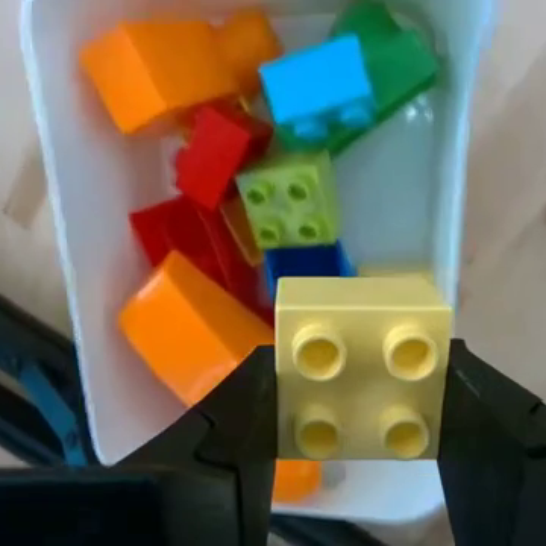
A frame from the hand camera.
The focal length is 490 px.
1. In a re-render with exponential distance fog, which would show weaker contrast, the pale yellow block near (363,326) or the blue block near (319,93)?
The blue block
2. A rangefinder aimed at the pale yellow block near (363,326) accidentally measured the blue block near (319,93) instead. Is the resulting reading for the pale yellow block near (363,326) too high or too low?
Too high
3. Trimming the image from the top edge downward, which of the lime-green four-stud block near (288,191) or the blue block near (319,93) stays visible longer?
The lime-green four-stud block
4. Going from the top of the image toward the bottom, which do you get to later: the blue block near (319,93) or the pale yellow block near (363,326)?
The pale yellow block
